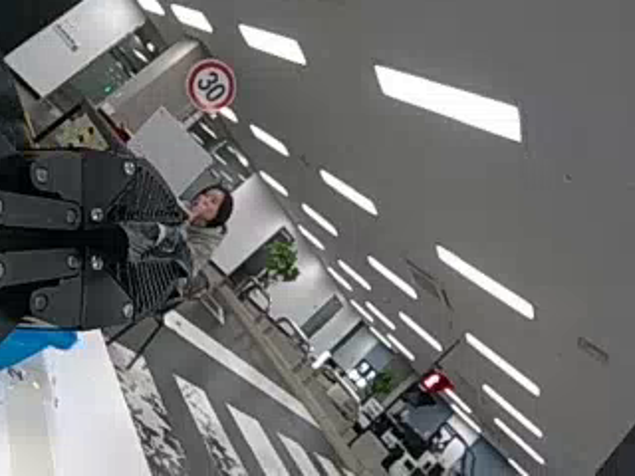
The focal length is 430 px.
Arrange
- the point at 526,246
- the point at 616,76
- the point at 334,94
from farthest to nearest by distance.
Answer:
the point at 334,94 → the point at 526,246 → the point at 616,76

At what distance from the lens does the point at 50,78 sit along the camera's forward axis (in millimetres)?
6435

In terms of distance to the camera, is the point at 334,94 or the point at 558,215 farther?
the point at 334,94

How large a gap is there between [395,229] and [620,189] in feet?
10.462

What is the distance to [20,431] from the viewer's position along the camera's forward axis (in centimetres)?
43.4

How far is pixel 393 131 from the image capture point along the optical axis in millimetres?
3838

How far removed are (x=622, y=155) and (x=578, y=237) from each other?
84.7 centimetres

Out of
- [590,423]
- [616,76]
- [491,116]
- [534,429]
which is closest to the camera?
[616,76]

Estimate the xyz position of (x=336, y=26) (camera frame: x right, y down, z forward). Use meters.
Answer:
(0.148, -1.663, 3.368)

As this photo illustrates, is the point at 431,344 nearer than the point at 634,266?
No

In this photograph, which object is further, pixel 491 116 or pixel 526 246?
pixel 526 246

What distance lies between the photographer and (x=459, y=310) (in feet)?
18.899

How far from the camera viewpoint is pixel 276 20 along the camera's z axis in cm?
404.6

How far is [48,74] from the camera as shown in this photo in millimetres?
6414

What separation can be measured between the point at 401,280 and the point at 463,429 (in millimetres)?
4699

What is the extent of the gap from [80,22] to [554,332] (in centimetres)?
759.8

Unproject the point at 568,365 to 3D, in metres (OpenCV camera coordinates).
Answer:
(2.596, 1.326, 4.438)

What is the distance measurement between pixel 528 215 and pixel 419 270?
2717 millimetres

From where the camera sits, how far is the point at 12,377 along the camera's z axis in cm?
48.4

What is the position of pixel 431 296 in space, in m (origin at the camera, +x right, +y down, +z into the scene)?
(1.607, 0.826, 6.078)

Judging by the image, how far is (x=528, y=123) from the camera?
254.5 cm

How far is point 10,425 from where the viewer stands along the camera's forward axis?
1.406 ft

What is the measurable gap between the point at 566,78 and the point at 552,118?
0.931 ft
